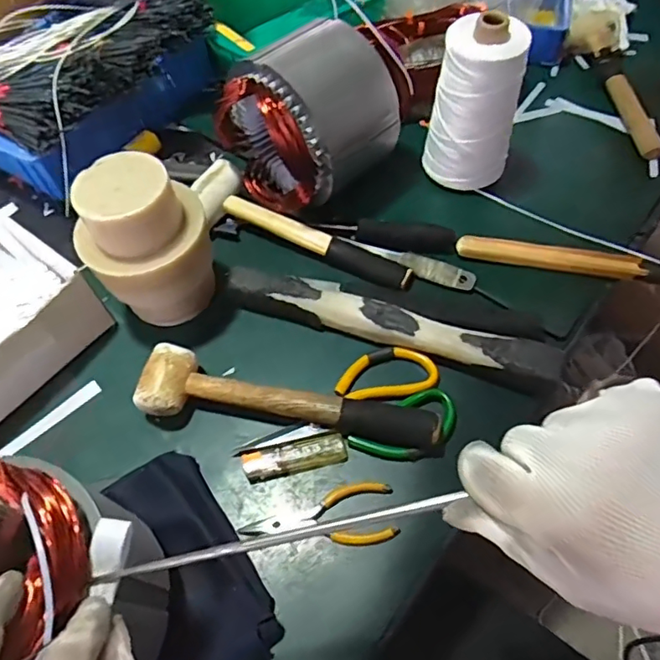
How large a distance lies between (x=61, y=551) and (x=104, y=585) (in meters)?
0.031

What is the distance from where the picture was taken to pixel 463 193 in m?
0.618

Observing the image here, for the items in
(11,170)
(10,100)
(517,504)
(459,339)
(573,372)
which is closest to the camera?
(517,504)

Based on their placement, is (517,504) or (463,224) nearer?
(517,504)

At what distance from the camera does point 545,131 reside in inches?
26.44

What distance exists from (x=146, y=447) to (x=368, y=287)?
0.843 ft

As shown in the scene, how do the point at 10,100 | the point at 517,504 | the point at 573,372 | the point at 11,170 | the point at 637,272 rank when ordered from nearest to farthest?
the point at 517,504 < the point at 637,272 < the point at 10,100 < the point at 11,170 < the point at 573,372

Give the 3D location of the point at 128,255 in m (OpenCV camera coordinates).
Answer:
(-0.172, -0.064, 0.459)

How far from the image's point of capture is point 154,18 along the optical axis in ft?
2.050

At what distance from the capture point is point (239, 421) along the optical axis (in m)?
0.483

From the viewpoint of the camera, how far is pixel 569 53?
0.745m

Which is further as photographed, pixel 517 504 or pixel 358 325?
pixel 358 325

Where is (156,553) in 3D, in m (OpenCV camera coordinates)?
(-0.123, 0.158, 0.381)

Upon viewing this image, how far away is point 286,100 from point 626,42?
548 mm

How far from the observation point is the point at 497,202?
0.601 metres

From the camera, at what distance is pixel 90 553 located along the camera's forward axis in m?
0.281

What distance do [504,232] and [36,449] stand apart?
535 millimetres

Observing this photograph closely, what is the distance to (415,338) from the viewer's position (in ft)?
1.592

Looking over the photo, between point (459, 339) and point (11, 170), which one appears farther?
point (11, 170)

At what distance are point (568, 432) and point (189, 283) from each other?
37.8 cm

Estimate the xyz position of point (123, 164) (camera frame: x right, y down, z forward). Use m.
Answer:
(-0.172, -0.138, 0.448)

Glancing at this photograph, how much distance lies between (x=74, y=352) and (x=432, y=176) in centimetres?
42.2

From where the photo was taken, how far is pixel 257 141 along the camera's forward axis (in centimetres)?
58.7
